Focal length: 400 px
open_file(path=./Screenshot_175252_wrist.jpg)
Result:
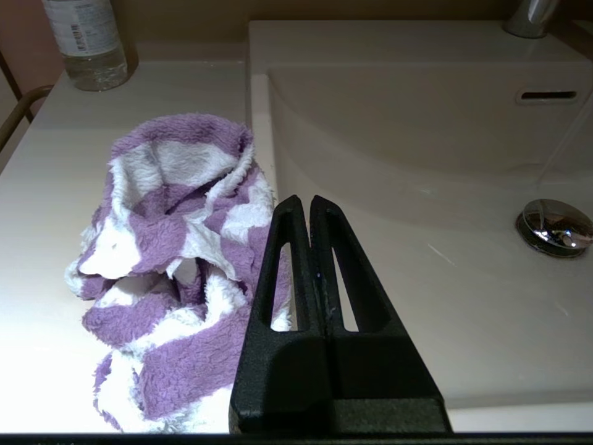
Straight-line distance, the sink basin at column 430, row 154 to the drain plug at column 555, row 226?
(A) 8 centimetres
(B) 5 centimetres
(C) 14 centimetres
C

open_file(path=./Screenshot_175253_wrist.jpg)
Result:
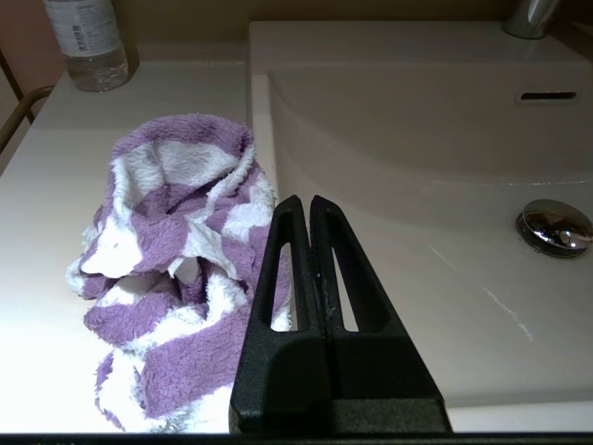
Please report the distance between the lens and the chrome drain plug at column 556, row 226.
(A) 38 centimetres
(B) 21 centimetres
A

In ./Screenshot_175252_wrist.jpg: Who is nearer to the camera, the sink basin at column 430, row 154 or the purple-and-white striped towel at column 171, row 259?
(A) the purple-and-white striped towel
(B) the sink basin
A

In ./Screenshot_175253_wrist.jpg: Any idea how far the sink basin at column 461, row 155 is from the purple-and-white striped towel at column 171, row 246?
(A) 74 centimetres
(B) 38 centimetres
B

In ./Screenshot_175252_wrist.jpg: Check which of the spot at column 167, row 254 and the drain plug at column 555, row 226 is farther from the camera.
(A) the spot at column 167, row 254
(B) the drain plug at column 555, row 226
B

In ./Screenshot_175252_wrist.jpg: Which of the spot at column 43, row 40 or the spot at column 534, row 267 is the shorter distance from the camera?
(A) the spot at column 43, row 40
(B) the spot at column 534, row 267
B

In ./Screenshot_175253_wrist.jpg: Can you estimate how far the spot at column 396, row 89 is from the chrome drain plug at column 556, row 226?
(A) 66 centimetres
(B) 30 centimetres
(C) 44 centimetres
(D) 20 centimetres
D

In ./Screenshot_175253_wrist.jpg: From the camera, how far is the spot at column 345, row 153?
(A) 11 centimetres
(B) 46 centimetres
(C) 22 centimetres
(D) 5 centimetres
B

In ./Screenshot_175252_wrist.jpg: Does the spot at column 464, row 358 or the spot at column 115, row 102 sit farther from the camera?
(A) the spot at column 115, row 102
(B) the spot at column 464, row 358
A

